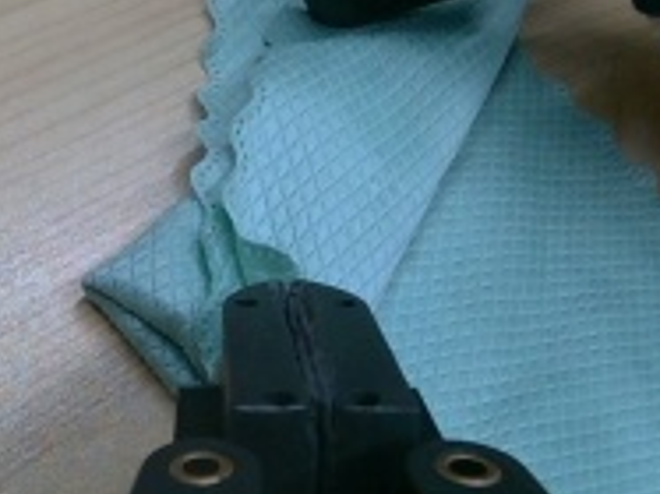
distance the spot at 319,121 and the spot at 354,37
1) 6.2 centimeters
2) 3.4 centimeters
2
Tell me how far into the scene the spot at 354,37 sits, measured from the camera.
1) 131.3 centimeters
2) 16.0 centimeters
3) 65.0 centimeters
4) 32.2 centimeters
2
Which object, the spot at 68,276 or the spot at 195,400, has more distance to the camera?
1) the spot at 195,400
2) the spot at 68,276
2
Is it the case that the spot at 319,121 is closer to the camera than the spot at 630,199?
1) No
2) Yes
2
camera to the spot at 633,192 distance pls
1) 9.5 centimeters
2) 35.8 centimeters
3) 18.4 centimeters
3
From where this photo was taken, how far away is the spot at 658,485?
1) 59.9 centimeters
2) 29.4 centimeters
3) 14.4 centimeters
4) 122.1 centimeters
3
